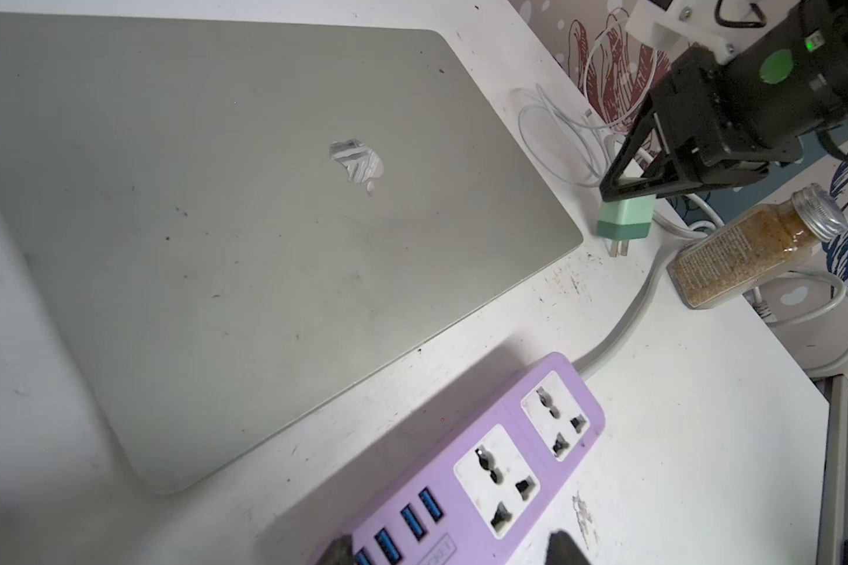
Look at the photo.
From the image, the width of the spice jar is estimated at 55mm.
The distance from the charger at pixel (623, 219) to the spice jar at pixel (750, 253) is 118mm.
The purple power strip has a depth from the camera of 168mm.
